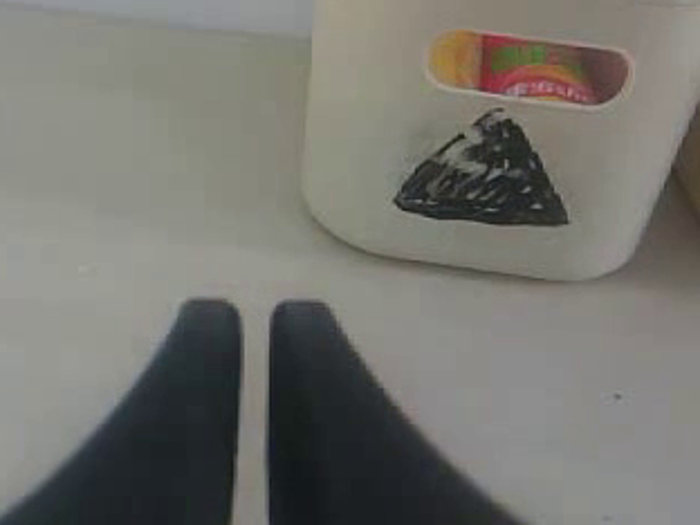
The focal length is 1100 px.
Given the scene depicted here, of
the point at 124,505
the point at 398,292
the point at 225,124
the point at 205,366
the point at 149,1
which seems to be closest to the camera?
the point at 124,505

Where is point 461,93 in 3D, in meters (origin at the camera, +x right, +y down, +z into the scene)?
(0.043, -0.065, 0.427)

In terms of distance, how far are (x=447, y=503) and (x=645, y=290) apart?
17.43 inches

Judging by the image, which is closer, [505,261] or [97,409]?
[97,409]

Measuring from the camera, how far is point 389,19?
41.0 cm

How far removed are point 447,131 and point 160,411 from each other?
35.9cm

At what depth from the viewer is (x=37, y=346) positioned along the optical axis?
0.408m

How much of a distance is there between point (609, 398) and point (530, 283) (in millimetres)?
70

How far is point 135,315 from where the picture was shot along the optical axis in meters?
0.431

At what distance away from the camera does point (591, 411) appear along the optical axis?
1.413 feet

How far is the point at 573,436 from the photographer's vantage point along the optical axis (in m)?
0.417

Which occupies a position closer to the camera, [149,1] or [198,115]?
[198,115]

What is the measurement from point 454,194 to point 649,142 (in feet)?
0.261

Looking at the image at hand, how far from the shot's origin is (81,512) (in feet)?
0.245

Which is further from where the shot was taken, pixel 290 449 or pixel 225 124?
pixel 225 124

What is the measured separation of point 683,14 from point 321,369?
344 millimetres

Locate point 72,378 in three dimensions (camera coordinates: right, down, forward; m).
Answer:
(-0.099, 0.041, 0.398)

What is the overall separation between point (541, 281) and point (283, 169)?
0.135 meters

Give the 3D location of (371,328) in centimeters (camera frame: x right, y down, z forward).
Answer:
(0.8, 2.6, 44.9)

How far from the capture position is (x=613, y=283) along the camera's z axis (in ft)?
1.653

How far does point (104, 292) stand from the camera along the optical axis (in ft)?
1.442

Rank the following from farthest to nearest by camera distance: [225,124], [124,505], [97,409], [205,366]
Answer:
[225,124] → [97,409] → [205,366] → [124,505]

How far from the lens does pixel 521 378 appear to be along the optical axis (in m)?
0.440
